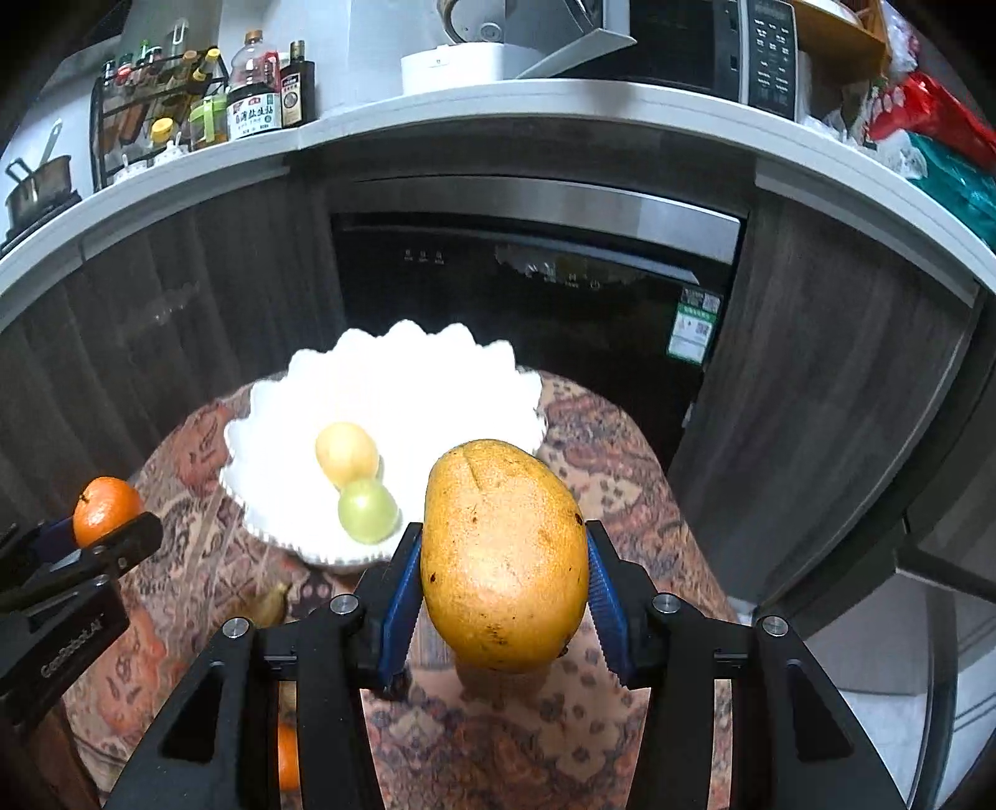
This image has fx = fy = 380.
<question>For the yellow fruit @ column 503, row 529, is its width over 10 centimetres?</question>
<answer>no</answer>
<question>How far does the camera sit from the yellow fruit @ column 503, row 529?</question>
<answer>The camera is 9.4 centimetres from the yellow fruit @ column 503, row 529.</answer>
